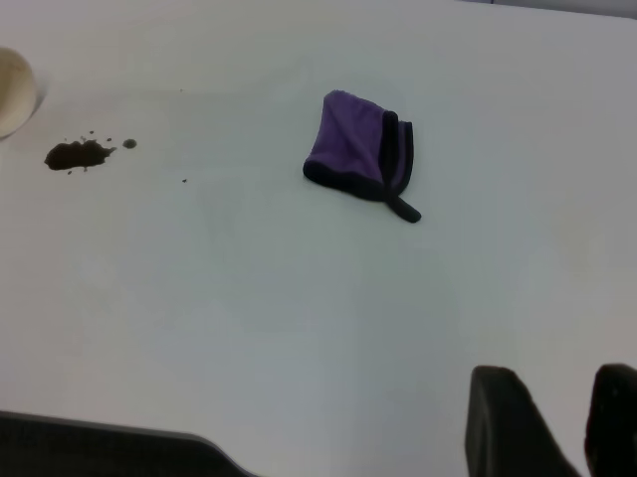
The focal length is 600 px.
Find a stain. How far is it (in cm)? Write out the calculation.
Position in the image: (76, 154)
Edge pixels: (45, 158), (113, 151)
Size in the image = √((113 - 45)² + (158 - 151)²) = 68 px
Physical size ≈ 6.6 cm
Distance = focal length · physical size / size in the image = 600 · 6.6 / 68 = 58.2 cm
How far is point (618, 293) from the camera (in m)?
0.539
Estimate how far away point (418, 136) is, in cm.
63.4
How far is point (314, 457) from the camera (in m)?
0.461
